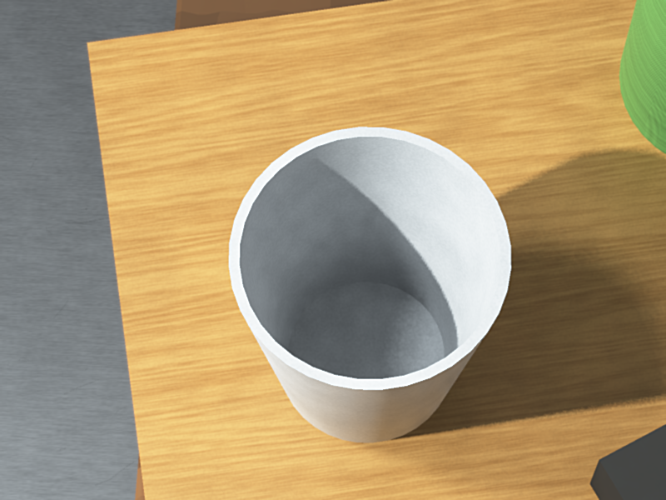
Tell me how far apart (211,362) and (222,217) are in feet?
0.166

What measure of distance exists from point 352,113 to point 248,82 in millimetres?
37

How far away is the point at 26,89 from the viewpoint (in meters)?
1.607

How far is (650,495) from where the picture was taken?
2.195 ft

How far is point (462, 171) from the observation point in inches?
25.17

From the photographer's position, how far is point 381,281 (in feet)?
2.356

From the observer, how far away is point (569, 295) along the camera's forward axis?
2.370 ft

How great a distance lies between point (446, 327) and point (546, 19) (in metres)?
0.123

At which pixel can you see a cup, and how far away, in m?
(369,276), 0.716 m

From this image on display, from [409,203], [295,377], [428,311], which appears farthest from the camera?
[428,311]

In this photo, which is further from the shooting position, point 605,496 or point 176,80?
point 176,80

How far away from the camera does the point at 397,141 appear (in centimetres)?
64.4

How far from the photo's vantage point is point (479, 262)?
2.149ft

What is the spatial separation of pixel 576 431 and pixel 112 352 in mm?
859

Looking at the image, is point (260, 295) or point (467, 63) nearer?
point (260, 295)

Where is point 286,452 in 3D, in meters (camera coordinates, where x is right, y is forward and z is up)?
(-0.015, 0.703, -0.064)

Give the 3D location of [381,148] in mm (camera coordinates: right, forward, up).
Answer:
(14, 649, 30)

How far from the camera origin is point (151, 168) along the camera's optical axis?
2.426 ft
